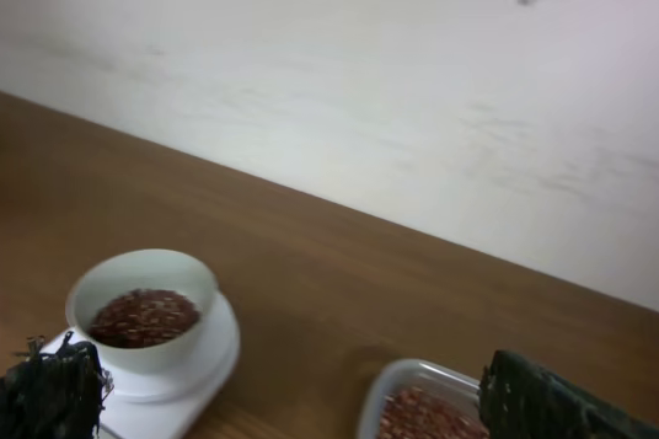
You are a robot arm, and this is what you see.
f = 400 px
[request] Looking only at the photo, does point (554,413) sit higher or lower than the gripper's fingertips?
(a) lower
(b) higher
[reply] (a) lower
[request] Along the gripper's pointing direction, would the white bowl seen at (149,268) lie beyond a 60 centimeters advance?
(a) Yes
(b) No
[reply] (b) No
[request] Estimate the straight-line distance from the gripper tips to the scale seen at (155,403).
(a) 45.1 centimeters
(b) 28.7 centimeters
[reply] (b) 28.7 centimeters
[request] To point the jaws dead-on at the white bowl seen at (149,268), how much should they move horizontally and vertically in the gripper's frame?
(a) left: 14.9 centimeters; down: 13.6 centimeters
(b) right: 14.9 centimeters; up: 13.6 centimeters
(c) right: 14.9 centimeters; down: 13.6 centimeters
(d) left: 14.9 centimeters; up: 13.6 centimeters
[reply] (a) left: 14.9 centimeters; down: 13.6 centimeters
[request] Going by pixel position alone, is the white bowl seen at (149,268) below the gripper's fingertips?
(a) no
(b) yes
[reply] (a) no
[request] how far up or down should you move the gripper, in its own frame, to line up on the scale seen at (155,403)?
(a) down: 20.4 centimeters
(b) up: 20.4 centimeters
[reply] (a) down: 20.4 centimeters
